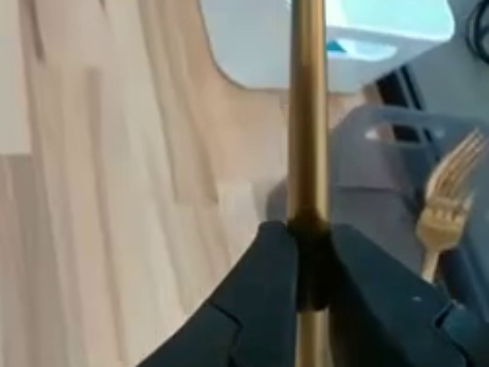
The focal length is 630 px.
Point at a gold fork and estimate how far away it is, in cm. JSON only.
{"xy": [447, 193], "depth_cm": 36.2}
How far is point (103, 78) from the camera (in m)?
0.342
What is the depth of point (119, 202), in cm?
31.5
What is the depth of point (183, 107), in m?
0.362
